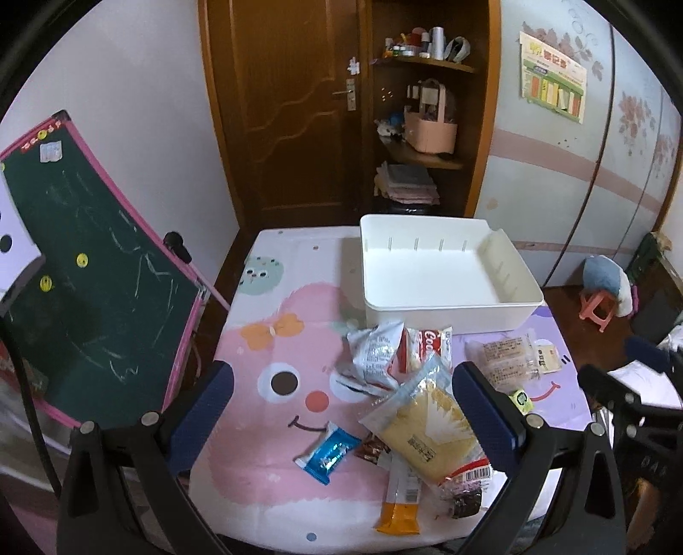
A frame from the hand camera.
**Question:** Locate the cartoon tablecloth and estimate the distance from the camera (m). Format: JSON
**Answer:** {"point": [256, 470], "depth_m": 0.28}

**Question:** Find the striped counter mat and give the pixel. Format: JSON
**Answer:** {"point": null}

**Question:** Please report the distance between the lens and the blue packet. In m, please. Format: JSON
**Answer:** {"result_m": 0.28}

